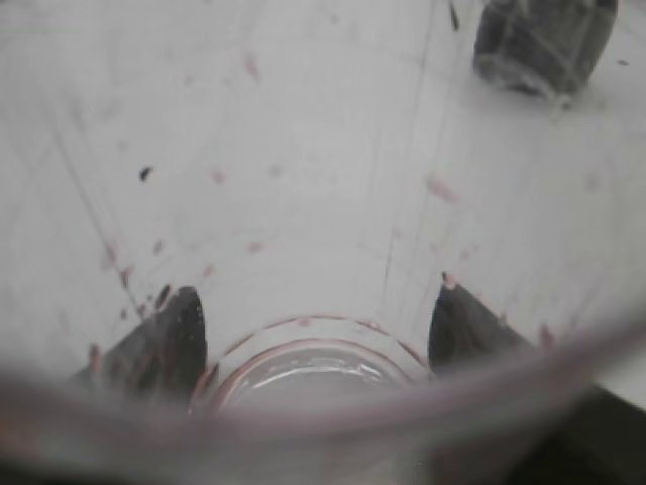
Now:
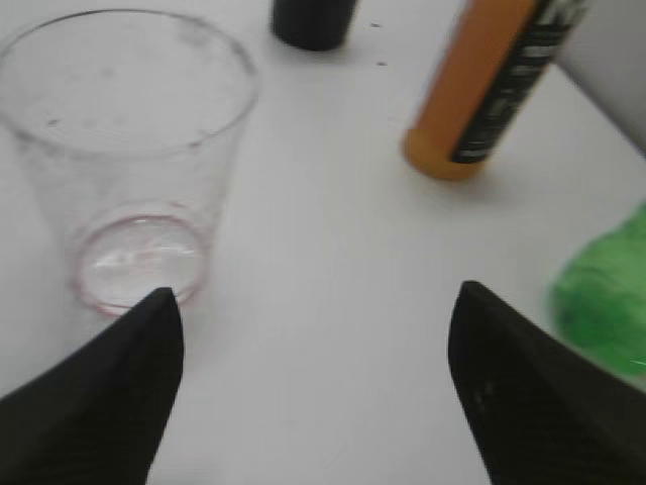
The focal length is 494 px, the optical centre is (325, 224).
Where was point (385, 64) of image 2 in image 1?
out of view
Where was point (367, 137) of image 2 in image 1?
out of view
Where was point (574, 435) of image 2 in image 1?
on the gripper
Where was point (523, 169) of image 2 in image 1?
out of view
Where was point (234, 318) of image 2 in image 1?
out of view
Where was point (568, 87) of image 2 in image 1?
out of view
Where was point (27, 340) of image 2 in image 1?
out of view
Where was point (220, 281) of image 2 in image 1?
out of view
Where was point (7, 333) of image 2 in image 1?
out of view
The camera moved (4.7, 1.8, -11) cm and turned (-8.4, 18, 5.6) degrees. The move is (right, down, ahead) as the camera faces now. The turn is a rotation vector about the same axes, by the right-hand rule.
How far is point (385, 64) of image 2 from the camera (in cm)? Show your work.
Same point in image 1: out of view, so can't triangulate
Estimated depth ≈ 33.2 cm
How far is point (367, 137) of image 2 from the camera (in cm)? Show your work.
Same point in image 1: out of view, so can't triangulate
Estimated depth ≈ 27.6 cm
